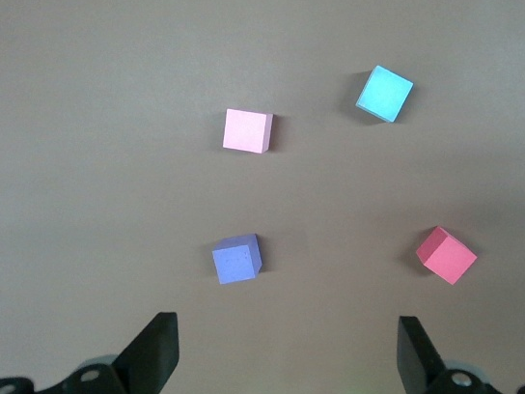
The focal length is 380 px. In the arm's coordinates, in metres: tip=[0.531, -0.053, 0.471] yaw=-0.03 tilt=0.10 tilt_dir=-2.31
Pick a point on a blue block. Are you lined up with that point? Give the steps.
Blue block: pixel (384, 93)
Going straight down, the gripper lands at: (324, 183)
Gap right in the image: about 0.092 m
Gap up in the image: about 0.141 m
Image right, in the arm's axes = (cos(yaw), sin(yaw)) = (cos(-0.03), sin(-0.03)) = (1.000, -0.030)
Image up, in the arm's axes = (-sin(yaw), cos(yaw)) = (0.030, 1.000)
Move = gap right * image right + gap up * image up = 0.092 * (1.000, -0.030) + 0.141 * (0.030, 1.000) = (0.096, 0.138) m
Target = tip + move = (0.531, -0.053) + (0.096, 0.138) = (0.627, 0.085) m
Distance to move = sqrt(0.096^2 + 0.138^2) = 0.168 m
Lined up (within 0.02 m)? 0.168 >= 0.02, so no
